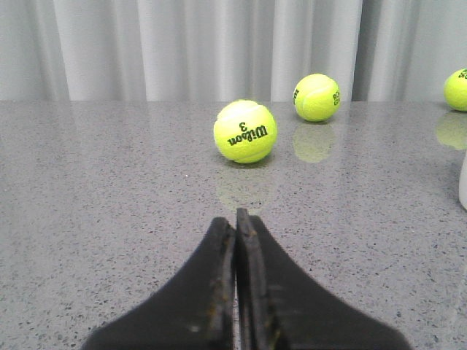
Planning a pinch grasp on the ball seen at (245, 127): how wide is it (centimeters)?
6.3 cm

